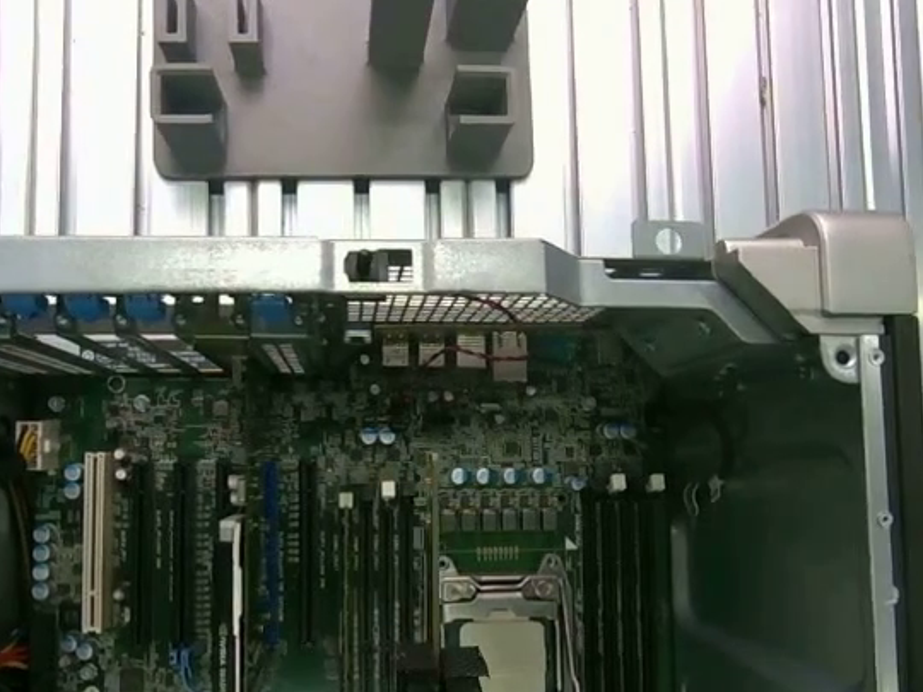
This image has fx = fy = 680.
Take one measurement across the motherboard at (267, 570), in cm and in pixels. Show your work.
Actual span ≈ 31.1 cm
Opposite edges: (34, 599), (657, 524)
Apparent span = √((657 - 34)² + (599 - 524)²) = 627 px
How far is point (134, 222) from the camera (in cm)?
36.5
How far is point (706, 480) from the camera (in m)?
0.32
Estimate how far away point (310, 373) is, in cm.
34.1
